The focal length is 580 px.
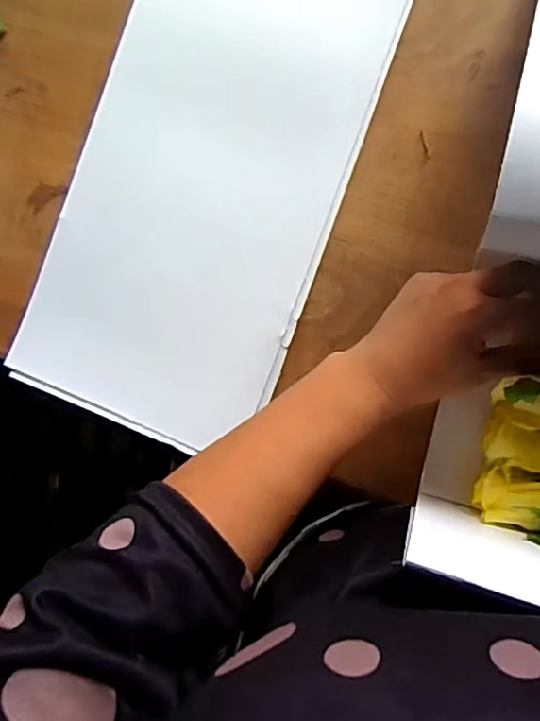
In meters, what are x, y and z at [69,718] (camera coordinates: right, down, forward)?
(-0.072, 0.130, 0.253)

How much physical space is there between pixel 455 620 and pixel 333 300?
0.252 m

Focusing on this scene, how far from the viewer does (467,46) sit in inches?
15.39

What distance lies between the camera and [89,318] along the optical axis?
48.0 cm

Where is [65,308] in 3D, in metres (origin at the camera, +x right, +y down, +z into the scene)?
(-0.160, -0.047, 0.490)

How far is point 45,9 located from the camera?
0.467 metres

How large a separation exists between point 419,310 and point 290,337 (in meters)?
0.145

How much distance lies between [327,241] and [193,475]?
0.658 ft

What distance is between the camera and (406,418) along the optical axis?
0.434 meters

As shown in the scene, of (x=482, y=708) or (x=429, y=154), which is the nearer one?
(x=482, y=708)

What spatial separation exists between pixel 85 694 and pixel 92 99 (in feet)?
1.320

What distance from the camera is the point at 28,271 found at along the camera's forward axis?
511 millimetres

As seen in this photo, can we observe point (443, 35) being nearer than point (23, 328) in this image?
Yes

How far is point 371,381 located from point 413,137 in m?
0.204

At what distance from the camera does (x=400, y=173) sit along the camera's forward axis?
1.353ft

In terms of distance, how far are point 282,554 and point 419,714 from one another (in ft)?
0.831

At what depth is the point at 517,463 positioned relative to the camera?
1.097 feet

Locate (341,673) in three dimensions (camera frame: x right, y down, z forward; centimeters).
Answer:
(2.6, 10.3, 21.3)

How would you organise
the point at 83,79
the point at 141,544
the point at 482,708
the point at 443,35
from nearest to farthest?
the point at 482,708
the point at 141,544
the point at 443,35
the point at 83,79

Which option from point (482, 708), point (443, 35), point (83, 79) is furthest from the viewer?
point (83, 79)

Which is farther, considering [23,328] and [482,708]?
[23,328]

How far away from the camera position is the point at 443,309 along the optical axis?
305 mm

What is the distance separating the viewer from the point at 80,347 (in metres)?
0.483
